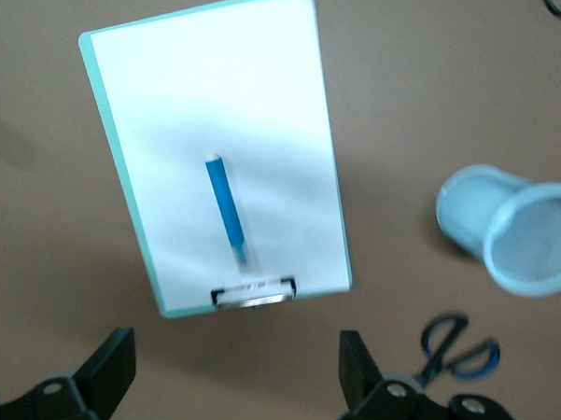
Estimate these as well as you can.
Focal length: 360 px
- Viewing this photo upside down, on which side of the blue cup does the notepad appear: right or left?
(A) right
(B) left
- (A) right
- Reading the image from its top edge downward, does the blue cup come before the notepad?
(A) yes
(B) no
- (B) no
- After swapping the blue cup with the notepad, is the notepad on the left or right side of the blue cup, as seen by the camera?
(A) right
(B) left
- (A) right
- If the image were displayed upside down on a monitor, which of the notepad or the blue cup would a viewer see further up the screen?
(A) the notepad
(B) the blue cup
- (B) the blue cup
